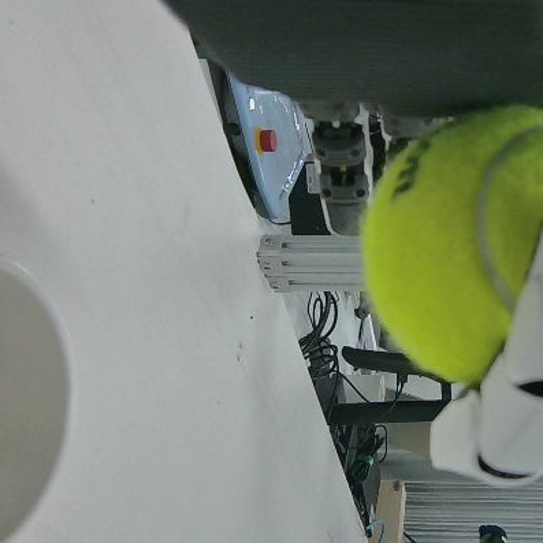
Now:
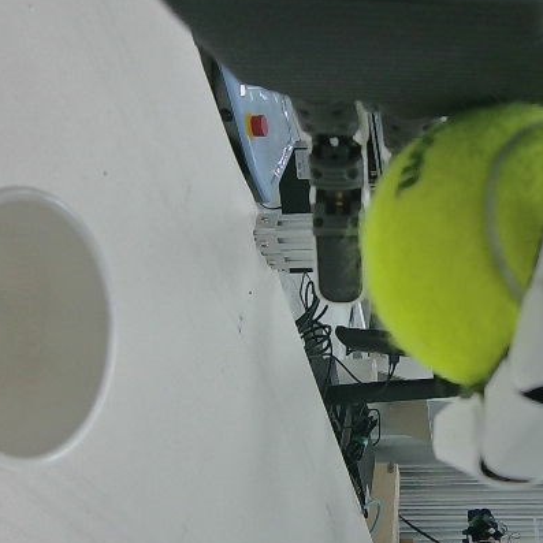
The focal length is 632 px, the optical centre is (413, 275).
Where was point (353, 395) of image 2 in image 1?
[359, 415]
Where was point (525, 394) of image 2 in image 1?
on the gripper
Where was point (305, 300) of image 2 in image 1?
[313, 317]
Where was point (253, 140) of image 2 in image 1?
[262, 155]
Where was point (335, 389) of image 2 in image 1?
[341, 408]
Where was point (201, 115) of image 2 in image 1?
[203, 134]
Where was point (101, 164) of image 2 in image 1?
[88, 192]
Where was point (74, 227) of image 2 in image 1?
[27, 287]
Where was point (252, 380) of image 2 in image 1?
[250, 409]
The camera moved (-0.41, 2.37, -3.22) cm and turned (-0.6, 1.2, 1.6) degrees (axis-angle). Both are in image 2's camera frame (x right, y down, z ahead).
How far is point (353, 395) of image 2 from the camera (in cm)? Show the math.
Match in image 1: (359, 415)
Lens distortion: small
With the camera's turn undone = (359, 415) rotated by (0.6, -1.2, -1.6) degrees = (350, 410)
Disparity in y = 410 - 395 = 15 px
Pixels from centre = 410 - 275 = 135 px
Depth = (focal length * move down - pixels from centre * move ahead) / disparity = (632 * 2.37 - 135 * (-3.22)) / 15 = (1497.84 - (-434.7)) / 15 = 1932.54 / 15 = 128.8 cm
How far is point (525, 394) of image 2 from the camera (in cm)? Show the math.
Match in image 1: it moves with the camera, so can't triangulate
Estimated depth: about 9.6 cm
